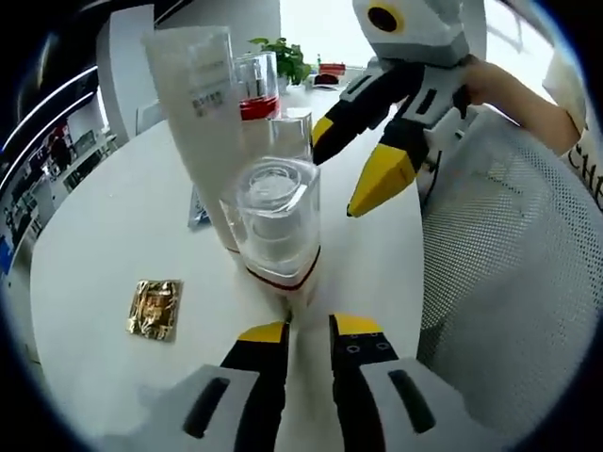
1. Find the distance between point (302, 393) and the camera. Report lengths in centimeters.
10.1 centimeters.
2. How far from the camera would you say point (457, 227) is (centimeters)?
17.3 centimeters.
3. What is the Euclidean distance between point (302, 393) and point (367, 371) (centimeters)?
8.7 centimeters.
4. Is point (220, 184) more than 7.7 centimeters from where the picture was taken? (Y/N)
Y.
